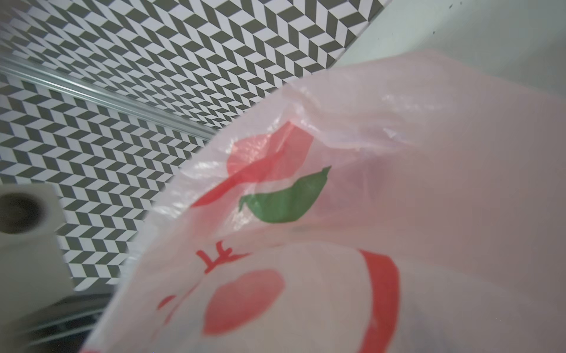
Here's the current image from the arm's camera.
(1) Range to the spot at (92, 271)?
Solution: 44.3 cm
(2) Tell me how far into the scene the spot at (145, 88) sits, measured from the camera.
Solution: 47.6 cm
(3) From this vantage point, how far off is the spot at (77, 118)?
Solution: 49.0 cm
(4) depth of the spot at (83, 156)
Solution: 48.0 cm
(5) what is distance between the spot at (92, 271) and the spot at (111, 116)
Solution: 36.2 cm
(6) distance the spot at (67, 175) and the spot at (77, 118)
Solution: 13.6 cm
